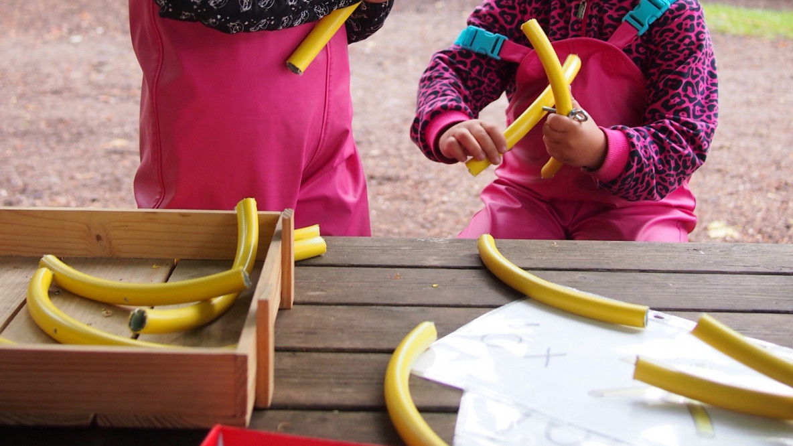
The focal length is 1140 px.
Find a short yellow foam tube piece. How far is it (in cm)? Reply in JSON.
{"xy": [559, 291], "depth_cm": 99.5}
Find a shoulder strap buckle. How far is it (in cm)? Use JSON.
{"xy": [481, 41], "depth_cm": 134.9}
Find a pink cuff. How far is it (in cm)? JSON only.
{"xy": [612, 155], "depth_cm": 121.9}
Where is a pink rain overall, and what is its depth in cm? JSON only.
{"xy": [574, 185], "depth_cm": 133.0}
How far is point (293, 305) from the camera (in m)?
0.994
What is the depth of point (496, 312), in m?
0.990
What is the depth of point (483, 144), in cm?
118.1
